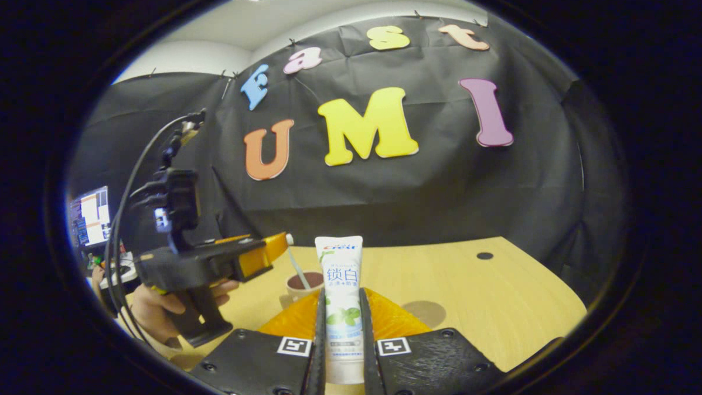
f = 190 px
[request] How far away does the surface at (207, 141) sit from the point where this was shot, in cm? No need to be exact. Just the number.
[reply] 107
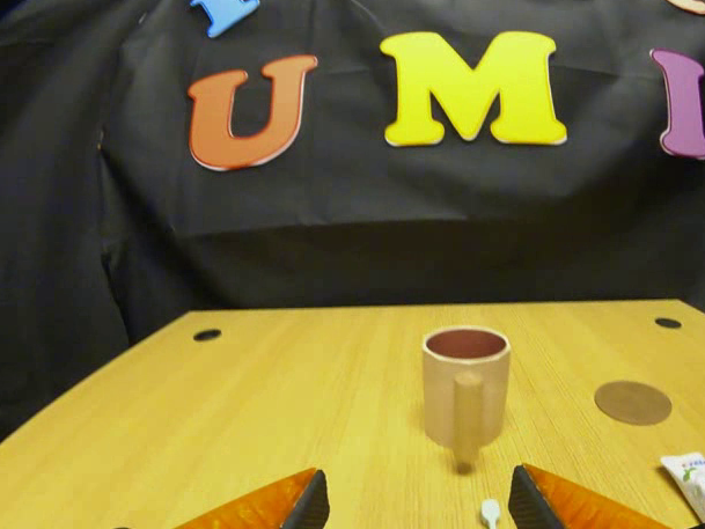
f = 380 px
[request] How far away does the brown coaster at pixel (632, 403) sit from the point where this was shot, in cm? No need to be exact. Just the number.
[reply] 27
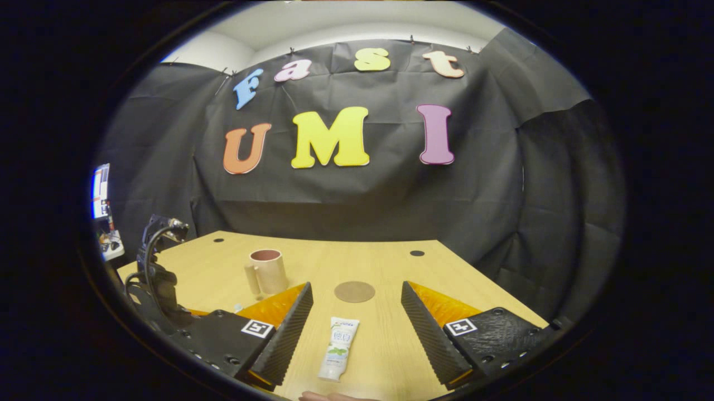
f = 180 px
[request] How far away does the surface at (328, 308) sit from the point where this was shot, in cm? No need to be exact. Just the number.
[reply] 29
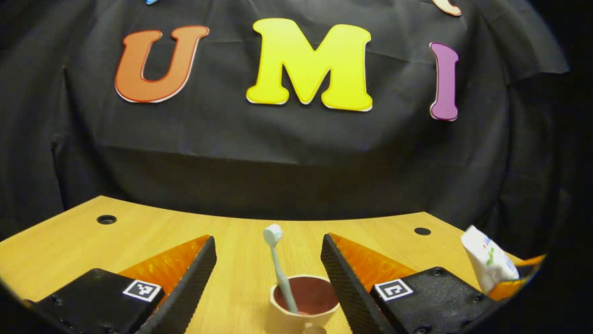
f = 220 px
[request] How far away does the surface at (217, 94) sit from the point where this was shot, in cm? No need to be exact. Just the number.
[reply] 48
